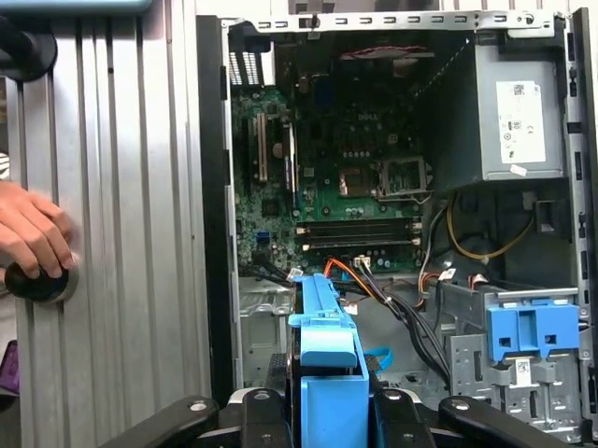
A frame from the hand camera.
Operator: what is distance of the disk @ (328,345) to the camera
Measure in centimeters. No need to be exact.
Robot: 12 centimeters from the camera.
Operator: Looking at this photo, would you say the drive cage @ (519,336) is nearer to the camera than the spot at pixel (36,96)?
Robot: yes
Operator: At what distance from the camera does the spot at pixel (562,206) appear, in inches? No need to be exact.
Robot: Around 14 inches.
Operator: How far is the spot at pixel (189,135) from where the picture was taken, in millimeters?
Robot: About 497 millimeters.
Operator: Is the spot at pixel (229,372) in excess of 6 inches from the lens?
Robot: yes
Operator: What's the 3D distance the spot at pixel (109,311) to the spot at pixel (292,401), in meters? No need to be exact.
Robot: My estimate is 0.44 meters.
